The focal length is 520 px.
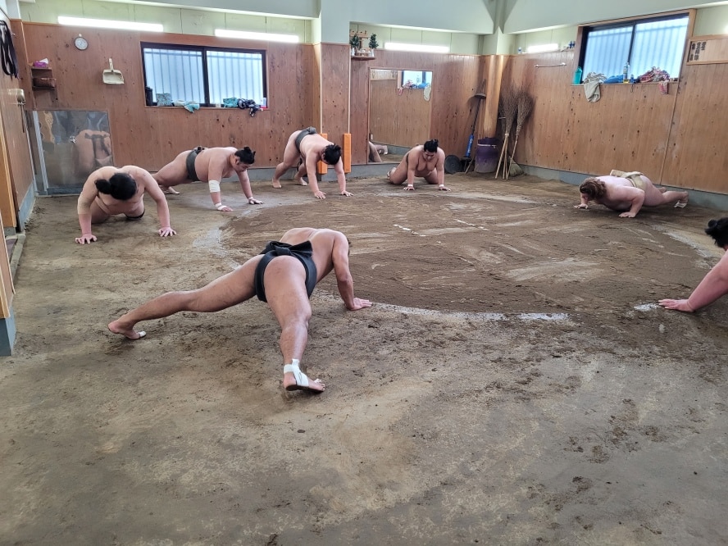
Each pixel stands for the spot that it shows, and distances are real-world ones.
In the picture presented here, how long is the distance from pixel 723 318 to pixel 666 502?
1.72 meters

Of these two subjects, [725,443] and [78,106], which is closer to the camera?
[725,443]

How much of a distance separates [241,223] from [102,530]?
3663 mm

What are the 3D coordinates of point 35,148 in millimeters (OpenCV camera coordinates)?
(-3699, -1399, 5871)

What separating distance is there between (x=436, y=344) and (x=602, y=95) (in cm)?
589

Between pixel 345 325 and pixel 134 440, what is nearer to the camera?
pixel 134 440

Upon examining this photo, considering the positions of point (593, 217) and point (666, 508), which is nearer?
point (666, 508)

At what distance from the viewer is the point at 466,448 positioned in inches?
64.1

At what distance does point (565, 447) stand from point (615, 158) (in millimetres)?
6114

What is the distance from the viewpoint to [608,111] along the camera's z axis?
6770 mm

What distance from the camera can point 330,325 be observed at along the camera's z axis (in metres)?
2.54

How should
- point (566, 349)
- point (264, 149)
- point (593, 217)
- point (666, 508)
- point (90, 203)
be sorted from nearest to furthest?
point (666, 508) → point (566, 349) → point (90, 203) → point (593, 217) → point (264, 149)

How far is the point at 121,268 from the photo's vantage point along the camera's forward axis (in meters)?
3.37

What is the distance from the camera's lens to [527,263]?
11.9ft

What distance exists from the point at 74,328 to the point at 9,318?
0.99 feet

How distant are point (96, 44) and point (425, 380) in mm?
6114

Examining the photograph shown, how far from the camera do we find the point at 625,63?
6.50m

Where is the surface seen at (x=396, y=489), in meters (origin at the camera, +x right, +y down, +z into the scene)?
(0.09, 0.60, 1.44)

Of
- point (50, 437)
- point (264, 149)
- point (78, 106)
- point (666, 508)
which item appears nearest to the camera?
point (666, 508)

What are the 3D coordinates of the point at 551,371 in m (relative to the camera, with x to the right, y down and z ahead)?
(0.77, 0.40, 2.13)

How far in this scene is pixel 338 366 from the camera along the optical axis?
213cm

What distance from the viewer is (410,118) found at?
9812 millimetres

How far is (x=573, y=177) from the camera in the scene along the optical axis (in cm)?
742
